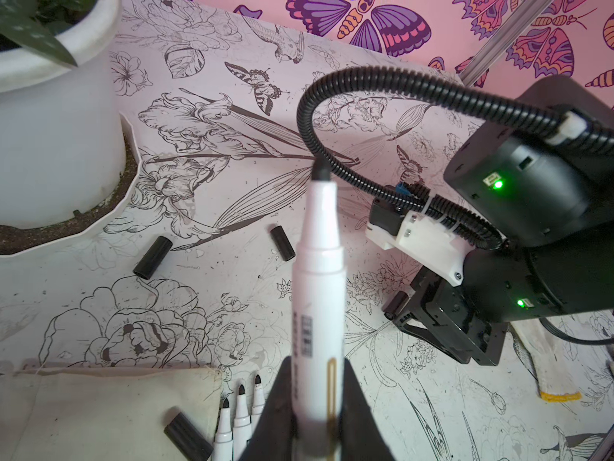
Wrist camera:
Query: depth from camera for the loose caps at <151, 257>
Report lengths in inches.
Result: 8.7 in
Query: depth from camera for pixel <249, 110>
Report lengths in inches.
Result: 13.6 in
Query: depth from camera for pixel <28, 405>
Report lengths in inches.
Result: 6.6 in
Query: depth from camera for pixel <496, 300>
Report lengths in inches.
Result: 7.3 in
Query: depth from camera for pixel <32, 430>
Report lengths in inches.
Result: 6.5 in
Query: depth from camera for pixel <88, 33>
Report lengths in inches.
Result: 5.1 in
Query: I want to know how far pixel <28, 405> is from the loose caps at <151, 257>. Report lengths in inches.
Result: 4.2 in
